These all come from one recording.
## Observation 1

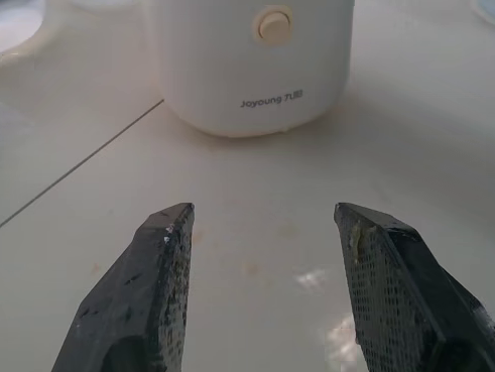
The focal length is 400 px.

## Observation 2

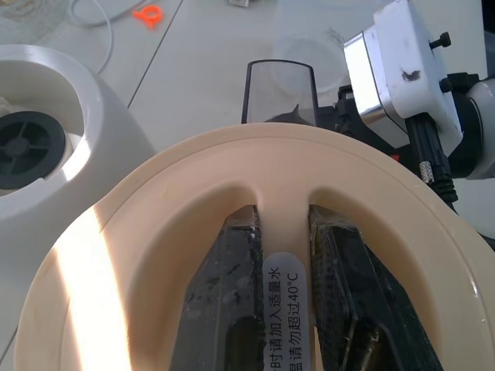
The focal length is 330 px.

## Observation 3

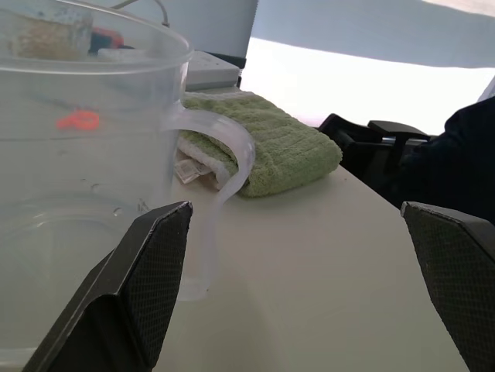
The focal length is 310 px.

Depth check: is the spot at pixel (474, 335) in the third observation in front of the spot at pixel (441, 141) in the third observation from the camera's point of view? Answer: Yes
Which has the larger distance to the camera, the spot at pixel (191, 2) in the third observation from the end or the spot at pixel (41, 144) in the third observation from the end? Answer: The spot at pixel (41, 144) in the third observation from the end
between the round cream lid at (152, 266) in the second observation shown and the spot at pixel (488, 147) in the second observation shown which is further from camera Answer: The spot at pixel (488, 147) in the second observation shown
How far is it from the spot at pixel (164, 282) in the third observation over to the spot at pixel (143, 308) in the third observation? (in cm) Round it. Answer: 1cm
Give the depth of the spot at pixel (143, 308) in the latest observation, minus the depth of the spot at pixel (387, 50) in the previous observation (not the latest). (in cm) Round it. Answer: -7cm
